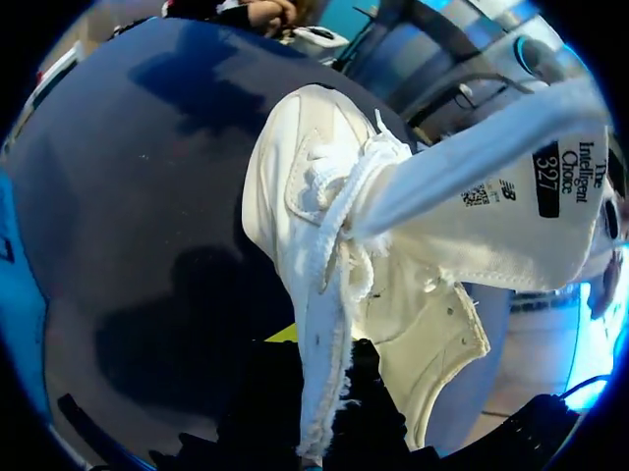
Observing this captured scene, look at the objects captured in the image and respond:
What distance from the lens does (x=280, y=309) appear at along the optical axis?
200 mm

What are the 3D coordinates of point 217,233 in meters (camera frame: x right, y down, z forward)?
(-0.095, -0.007, 0.194)

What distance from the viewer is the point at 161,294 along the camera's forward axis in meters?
0.158

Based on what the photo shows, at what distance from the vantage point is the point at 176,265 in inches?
6.73

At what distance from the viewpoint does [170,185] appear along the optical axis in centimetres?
18.3

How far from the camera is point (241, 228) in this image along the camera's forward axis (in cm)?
20.4

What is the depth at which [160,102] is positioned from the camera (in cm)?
19.1

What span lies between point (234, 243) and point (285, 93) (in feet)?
0.824

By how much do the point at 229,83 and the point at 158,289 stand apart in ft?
1.004

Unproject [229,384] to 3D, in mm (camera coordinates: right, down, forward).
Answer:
(-83, 145, 160)

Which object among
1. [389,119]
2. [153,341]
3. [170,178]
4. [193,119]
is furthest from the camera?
[389,119]

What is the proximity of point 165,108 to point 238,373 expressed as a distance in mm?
348

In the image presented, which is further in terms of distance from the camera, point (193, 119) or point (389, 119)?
point (389, 119)

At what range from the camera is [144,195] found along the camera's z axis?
0.169 meters

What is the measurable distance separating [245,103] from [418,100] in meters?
0.665

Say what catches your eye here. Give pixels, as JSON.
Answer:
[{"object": "tongue", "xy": [491, 187]}]

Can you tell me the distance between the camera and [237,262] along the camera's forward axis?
195 mm
